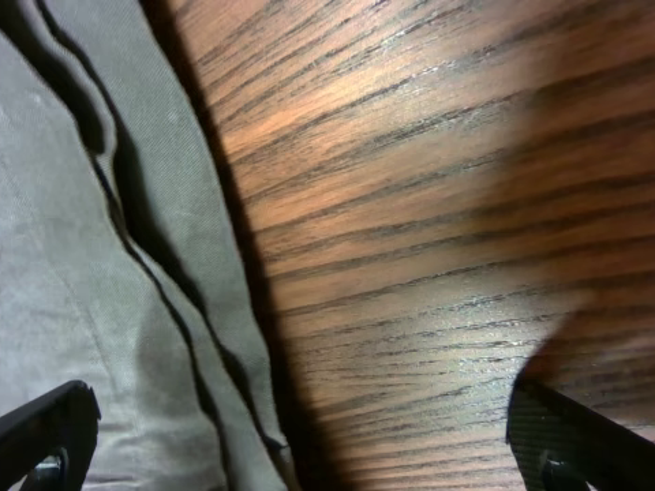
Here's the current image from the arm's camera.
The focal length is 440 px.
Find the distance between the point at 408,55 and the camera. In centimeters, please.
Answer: 7.9 cm
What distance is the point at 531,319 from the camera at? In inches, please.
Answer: 3.6 in
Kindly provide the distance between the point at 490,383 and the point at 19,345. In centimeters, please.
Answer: 14.5 cm
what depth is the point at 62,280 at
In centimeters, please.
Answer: 12.1 cm
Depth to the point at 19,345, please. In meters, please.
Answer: 0.141 m
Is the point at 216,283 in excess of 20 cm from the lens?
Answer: Nope
